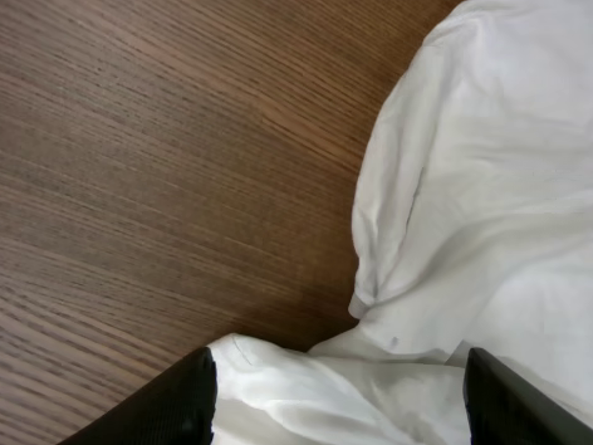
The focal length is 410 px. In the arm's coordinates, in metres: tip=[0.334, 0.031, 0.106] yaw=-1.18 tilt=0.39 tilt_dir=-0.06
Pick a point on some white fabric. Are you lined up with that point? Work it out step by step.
White fabric: pixel (550, 199)
Spot straight below the gripper: (301, 264)
Gap right in the image ≈ 0.143 m
Gap up in the image ≈ 0.034 m
Image right, in the arm's axes = (cos(yaw), sin(yaw)) = (cos(-1.18), sin(-1.18)) = (0.381, -0.925)
Image up, in the arm's axes = (-sin(yaw), cos(yaw)) = (0.925, 0.381)
Move = gap right × image right + gap up × image up = 0.143 × (0.381, -0.925) + 0.034 × (0.925, 0.381) = (0.086, -0.119) m
Goal = tip + move = (0.334, 0.031) + (0.086, -0.119) = (0.420, -0.088) m
Distance to move = √(0.086² + (-0.119)²) = 0.147 m
Lined up (within 0.02 m)? 0.147 ≥ 0.02, so no
